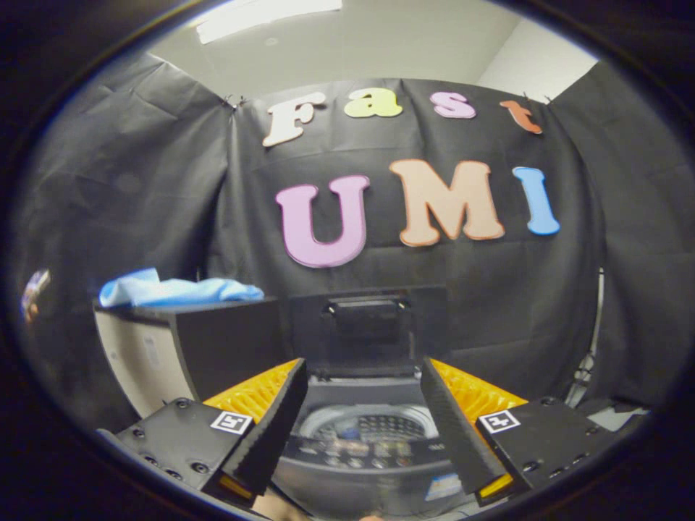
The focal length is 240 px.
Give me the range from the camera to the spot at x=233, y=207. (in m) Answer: 0.786
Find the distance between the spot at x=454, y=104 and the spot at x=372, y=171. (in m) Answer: 0.510
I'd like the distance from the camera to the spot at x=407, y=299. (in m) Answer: 0.452
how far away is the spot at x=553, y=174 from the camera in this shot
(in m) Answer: 0.571
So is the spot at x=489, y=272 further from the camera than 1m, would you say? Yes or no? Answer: no
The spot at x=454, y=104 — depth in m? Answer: 0.658
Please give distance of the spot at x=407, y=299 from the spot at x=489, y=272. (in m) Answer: 0.327
